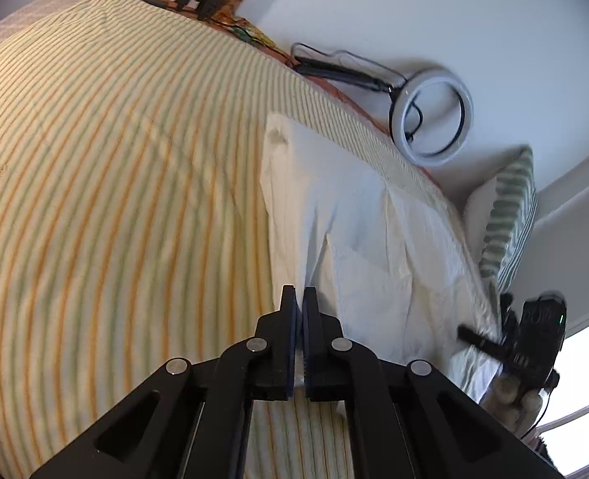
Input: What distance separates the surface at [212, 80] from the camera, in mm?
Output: approx. 210 mm
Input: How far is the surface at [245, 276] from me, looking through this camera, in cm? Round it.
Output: approx. 16 cm
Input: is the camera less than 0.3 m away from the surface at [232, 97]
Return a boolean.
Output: true
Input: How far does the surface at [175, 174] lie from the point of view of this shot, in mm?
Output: approx. 150 mm
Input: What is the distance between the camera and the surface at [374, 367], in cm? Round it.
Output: approx. 7 cm
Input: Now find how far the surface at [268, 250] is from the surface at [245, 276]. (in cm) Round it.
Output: approx. 3 cm
